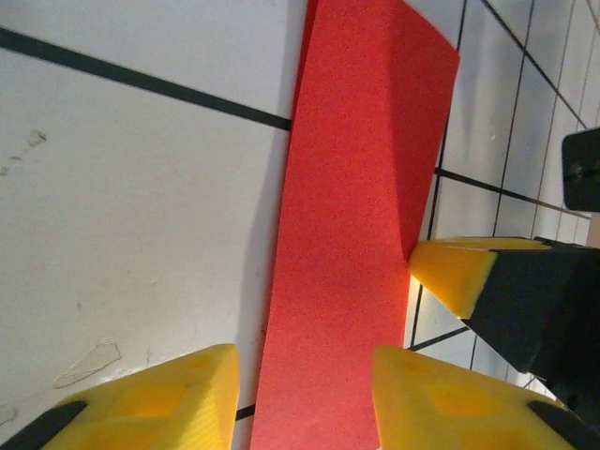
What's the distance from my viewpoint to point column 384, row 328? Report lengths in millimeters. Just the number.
182
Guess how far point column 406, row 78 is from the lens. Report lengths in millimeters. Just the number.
163
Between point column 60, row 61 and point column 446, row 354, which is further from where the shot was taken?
point column 446, row 354
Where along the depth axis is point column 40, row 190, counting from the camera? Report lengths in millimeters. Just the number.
79
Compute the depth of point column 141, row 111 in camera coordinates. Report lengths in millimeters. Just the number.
91
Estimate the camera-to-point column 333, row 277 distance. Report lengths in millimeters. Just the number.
150
